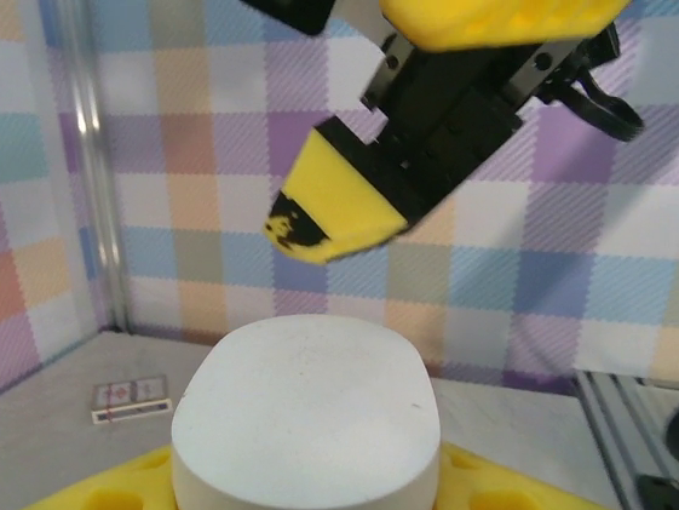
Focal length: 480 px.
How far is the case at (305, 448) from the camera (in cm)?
6.1
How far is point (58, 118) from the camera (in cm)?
70.6
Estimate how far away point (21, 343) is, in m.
0.677
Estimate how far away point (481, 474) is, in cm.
7.2
